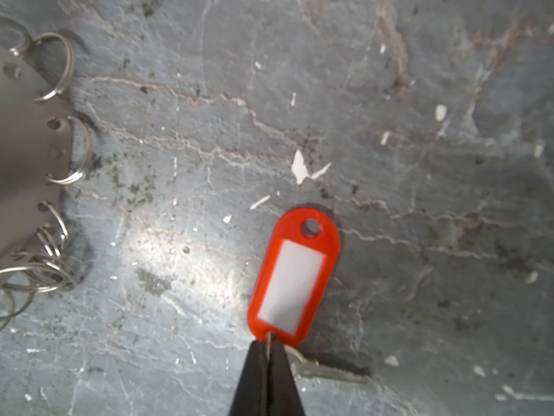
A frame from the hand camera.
In the real world, how wide is the white label seen at (299, 263)? Answer: 0.6 inches
distance from the small metal key seen at (304, 368) to the white label seen at (299, 263)? Answer: 1.5 inches
What would the white label seen at (299, 263) measure tip to tip? Answer: 1.1 inches
